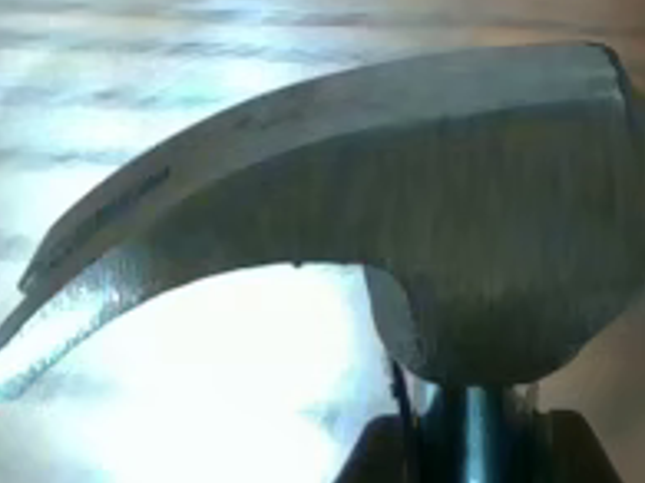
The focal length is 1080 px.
Query: I need the actual distance from the surface at (355, 44) to the surface at (259, 435), not the on-screen one.
Result: 3 inches
Query: Please report the distance between the lens and the surface at (259, 435).
Result: 7 inches
Query: How much distance lies between the surface at (200, 21) and the surface at (603, 418), point to point?
Result: 4 inches
